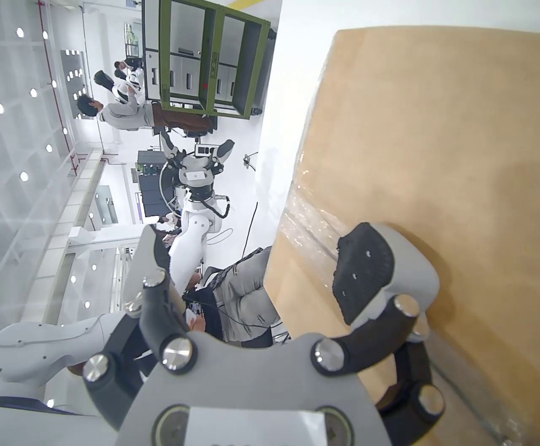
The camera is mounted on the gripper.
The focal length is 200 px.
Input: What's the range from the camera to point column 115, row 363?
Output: 0.060 m
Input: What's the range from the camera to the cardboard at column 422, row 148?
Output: 0.073 m
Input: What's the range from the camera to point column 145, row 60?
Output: 1.376 m
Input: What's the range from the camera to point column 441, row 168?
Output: 0.069 m
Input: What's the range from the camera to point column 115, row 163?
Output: 5.169 m
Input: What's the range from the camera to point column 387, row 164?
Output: 0.087 m
